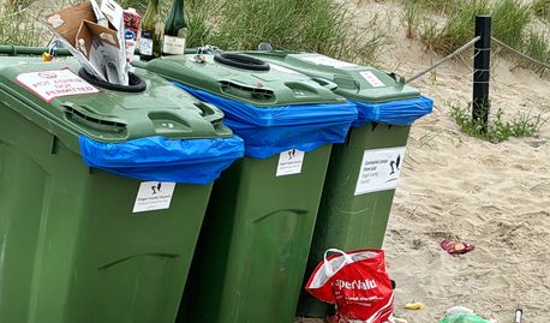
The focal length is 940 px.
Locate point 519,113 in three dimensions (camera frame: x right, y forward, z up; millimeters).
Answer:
(2308, 8742, 461)

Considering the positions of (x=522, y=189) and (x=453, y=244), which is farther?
(x=522, y=189)

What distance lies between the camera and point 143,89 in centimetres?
360

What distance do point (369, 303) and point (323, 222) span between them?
0.44 meters

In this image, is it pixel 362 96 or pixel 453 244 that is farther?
pixel 453 244

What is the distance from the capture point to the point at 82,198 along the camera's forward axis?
326 centimetres

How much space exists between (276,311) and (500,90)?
5775mm

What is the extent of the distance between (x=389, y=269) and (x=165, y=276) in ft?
6.68

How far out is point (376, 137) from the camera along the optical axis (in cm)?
442

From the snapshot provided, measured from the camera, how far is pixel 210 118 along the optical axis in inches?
140

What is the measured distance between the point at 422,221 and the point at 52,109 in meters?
3.28

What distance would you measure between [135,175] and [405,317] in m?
2.01

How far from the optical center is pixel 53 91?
133 inches

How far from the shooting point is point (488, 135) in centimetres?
794

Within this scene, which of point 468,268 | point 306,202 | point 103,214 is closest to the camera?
point 103,214

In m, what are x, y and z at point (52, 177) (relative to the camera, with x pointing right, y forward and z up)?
(-0.77, 3.39, -0.06)

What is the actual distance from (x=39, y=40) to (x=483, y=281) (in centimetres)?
334

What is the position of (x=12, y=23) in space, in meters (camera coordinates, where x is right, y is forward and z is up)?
(-1.86, 7.07, 0.98)

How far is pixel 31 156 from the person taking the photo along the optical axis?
3.49m

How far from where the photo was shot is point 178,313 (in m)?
4.27

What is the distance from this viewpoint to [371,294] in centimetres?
442

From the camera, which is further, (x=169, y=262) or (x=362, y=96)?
(x=362, y=96)

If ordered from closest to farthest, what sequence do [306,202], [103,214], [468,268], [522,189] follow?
[103,214] → [306,202] → [468,268] → [522,189]
